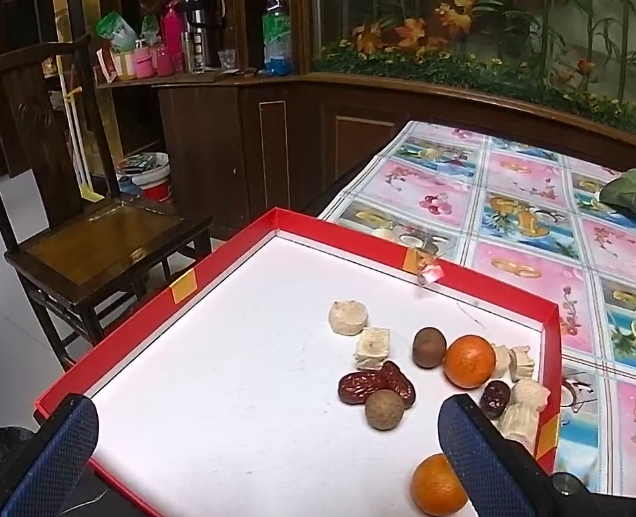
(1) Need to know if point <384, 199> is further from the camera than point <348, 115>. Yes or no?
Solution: no
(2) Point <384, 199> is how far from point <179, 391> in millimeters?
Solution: approximately 321 mm
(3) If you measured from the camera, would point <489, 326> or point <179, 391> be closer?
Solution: point <179, 391>
